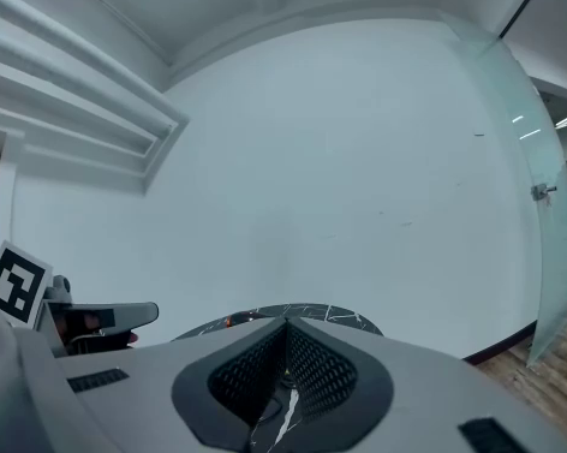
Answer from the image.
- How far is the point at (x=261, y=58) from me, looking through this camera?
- Depth: 51.2 centimetres.
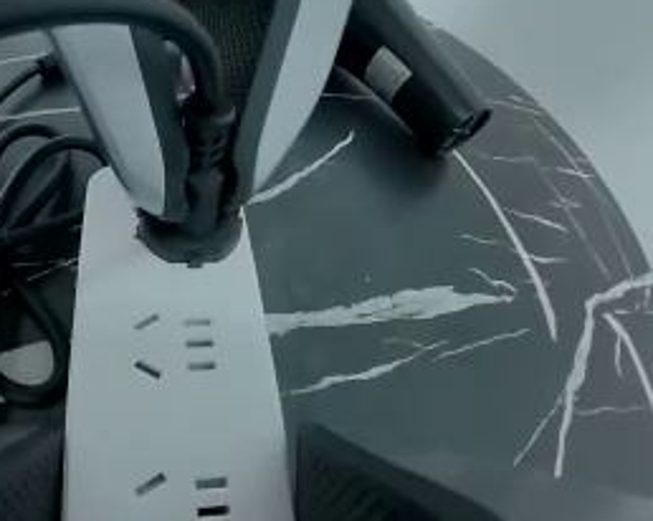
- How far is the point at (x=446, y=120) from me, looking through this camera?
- Depth: 22.2 centimetres.
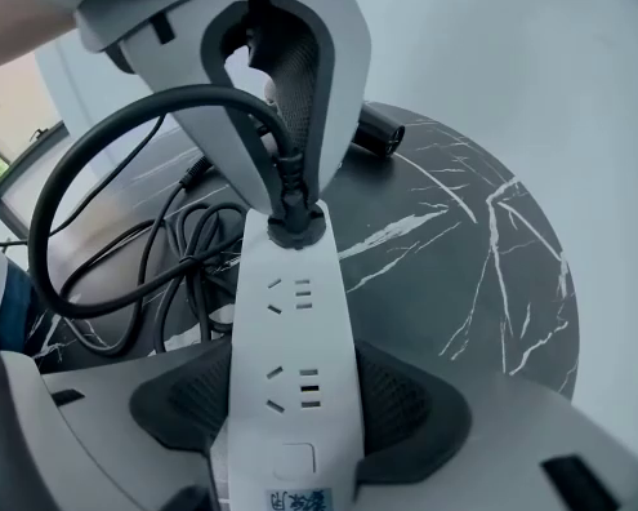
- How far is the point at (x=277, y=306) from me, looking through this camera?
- Depth: 9.5 centimetres.
